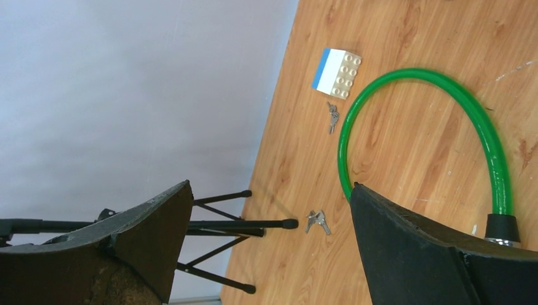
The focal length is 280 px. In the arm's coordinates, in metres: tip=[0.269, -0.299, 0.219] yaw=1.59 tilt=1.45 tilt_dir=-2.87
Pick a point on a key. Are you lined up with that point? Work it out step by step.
Key: at (335, 115)
Where the gripper would land if lowered straight down: (481, 218)
Offset right in the picture ≈ -0.158 m
Offset up in the picture ≈ 0.181 m
Picture right, in the arm's axes = (cos(yaw), sin(yaw)) = (cos(1.59), sin(1.59)) = (-0.019, 1.000)
Picture up, in the arm's axes = (-sin(yaw), cos(yaw)) = (-1.000, -0.019)
Move = offset right × picture right + offset up × picture up = -0.158 × (-0.019, 1.000) + 0.181 × (-1.000, -0.019) = (-0.178, -0.161) m
Goal = tip + move = (0.269, -0.299) + (-0.178, -0.161) = (0.091, -0.460) m
Length of the move = √((-0.178)² + (-0.161)²) = 0.240 m
Lined up (within 0.02 m)? 0.240 ≥ 0.02, so no
